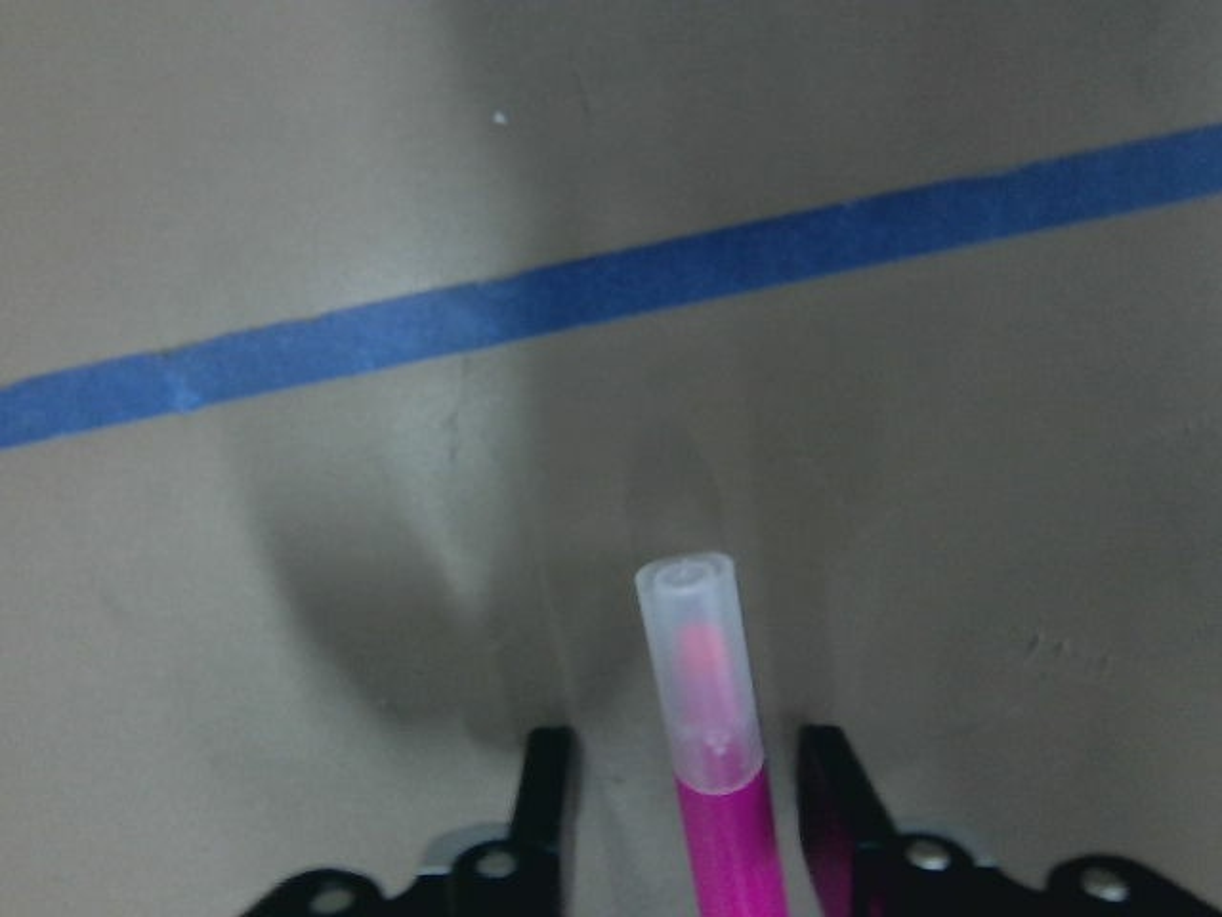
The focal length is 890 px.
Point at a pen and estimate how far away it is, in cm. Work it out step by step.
Position in the image: (690, 593)
Edges: (671, 746), (758, 732)
Apparent size = √((758 − 671)² + (746 − 732)²) = 88 px
Physical size ≈ 1.4 cm
Distance = focal length × physical size / apparent size = 890 × 1.4 / 88 = 14.2 cm
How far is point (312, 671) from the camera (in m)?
0.14
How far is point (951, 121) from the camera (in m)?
0.13
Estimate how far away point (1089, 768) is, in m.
0.15
